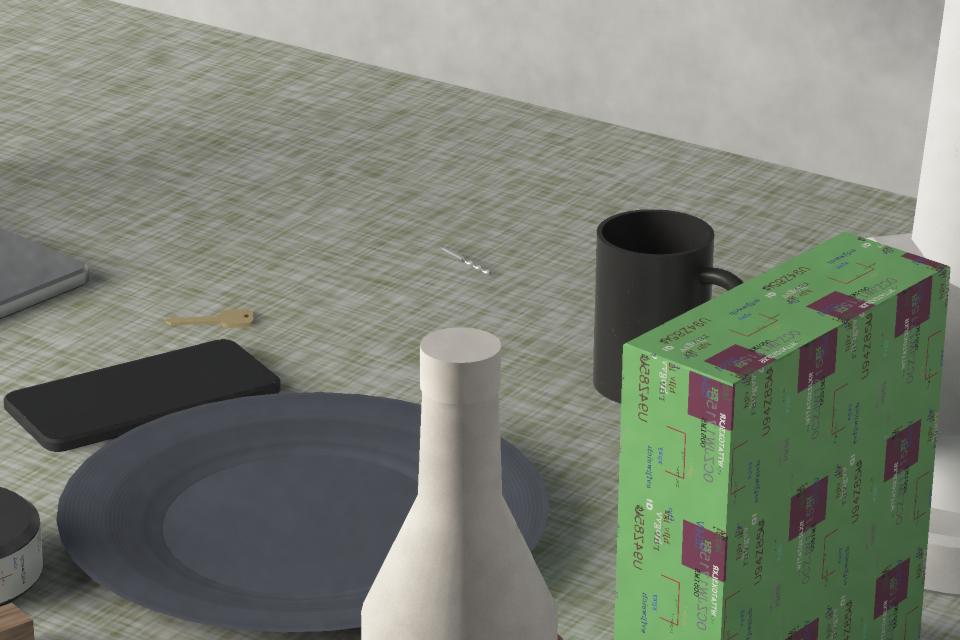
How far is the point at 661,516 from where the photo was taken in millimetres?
1278

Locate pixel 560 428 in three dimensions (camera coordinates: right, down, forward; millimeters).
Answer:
(46, 62, 1664)

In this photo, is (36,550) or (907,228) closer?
(36,550)

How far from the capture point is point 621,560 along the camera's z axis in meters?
1.304

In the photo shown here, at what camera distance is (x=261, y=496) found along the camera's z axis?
1581 mm

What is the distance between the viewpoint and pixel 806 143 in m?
2.005

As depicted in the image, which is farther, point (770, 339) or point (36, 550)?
point (36, 550)

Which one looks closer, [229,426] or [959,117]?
[959,117]

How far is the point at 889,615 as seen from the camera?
1390 millimetres

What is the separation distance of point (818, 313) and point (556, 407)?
41.6 cm

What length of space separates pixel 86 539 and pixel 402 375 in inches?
10.75

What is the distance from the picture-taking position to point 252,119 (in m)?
2.094

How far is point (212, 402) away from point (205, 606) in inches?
9.32

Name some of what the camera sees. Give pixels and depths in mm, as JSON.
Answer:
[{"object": "key", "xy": [224, 318], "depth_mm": 1786}, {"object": "phone", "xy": [136, 393], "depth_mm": 1682}]

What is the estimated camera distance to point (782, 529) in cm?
129.0

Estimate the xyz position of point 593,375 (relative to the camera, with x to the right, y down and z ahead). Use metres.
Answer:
(0.067, 0.033, 1.712)

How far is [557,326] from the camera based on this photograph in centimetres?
178.6

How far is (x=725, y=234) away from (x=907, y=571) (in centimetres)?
55.3
